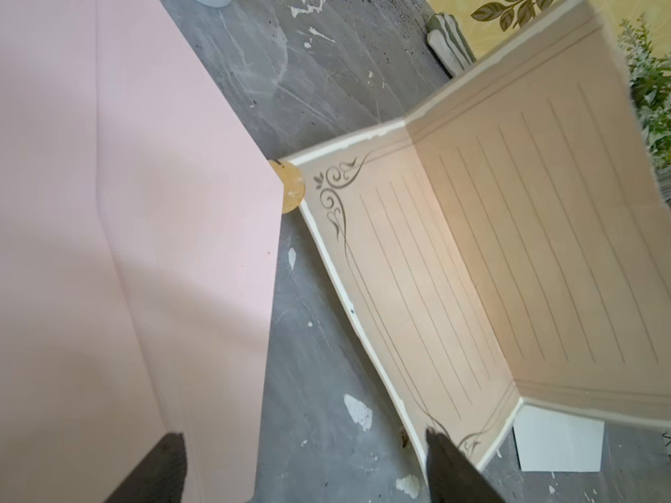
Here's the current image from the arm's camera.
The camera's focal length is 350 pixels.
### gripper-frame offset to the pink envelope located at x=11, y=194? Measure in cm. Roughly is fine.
9 left, then 5 up, then 5 forward

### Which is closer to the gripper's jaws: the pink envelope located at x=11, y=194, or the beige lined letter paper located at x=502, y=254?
pink envelope

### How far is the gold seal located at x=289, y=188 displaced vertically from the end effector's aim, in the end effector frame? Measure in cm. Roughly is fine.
4 up

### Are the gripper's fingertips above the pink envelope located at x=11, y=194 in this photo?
no

